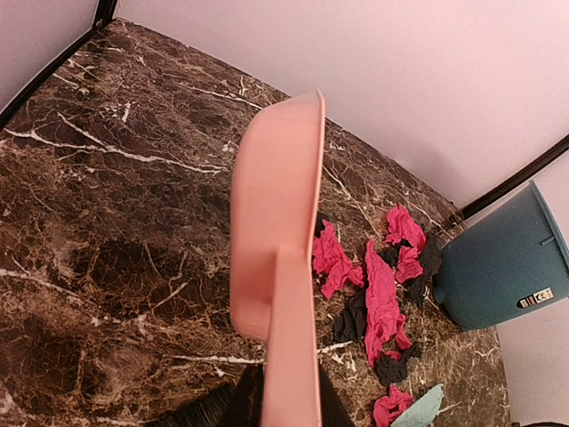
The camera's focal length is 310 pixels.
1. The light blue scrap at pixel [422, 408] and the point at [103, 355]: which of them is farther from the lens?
The light blue scrap at pixel [422, 408] is farther.
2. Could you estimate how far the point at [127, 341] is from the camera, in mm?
I'd estimate 229mm.
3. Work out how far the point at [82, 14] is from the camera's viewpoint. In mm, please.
It's 381mm away.
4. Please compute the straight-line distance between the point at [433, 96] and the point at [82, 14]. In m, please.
approx 0.755m
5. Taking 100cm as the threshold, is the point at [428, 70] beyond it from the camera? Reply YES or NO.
NO
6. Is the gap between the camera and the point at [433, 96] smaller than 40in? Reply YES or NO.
YES
